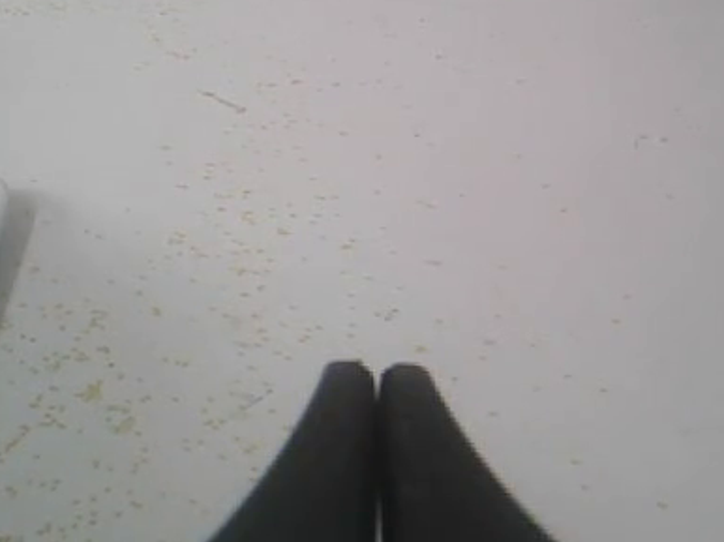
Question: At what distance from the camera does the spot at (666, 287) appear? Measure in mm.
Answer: 370 millimetres or so.

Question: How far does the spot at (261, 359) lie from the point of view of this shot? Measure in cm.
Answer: 35.2 centimetres.

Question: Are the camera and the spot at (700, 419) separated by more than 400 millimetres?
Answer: No.

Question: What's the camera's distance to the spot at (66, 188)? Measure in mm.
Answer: It's about 435 millimetres away.

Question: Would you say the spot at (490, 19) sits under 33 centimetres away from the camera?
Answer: No.

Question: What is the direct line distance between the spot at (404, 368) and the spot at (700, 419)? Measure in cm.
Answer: Close to 24.4 centimetres.

